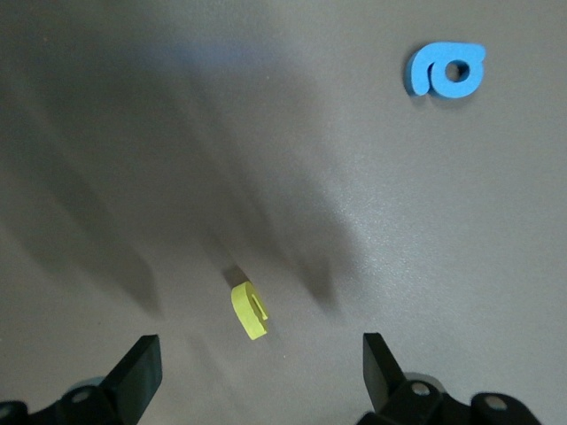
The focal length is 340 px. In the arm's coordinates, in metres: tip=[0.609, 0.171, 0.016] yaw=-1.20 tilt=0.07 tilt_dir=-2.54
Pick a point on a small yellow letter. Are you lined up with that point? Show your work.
Small yellow letter: pixel (249, 311)
Going straight down, the gripper lands at: (262, 338)
Offset right in the picture ≈ -0.006 m
Offset up in the picture ≈ 0.015 m
Picture right, in the arm's axes = (cos(yaw), sin(yaw)) = (cos(-1.20), sin(-1.20)) = (0.362, -0.932)
Picture up, in the arm's axes = (-sin(yaw), cos(yaw)) = (0.932, 0.362)
Move = offset right × picture right + offset up × picture up = -0.006 × (0.362, -0.932) + 0.015 × (0.932, 0.362) = (0.012, 0.011) m
Goal = tip + move = (0.609, 0.171) + (0.012, 0.011) = (0.621, 0.182) m
Length of the move = √(0.012² + 0.011²) = 0.016 m
Lined up (within 0.02 m)? 0.016 < 0.02, so yes
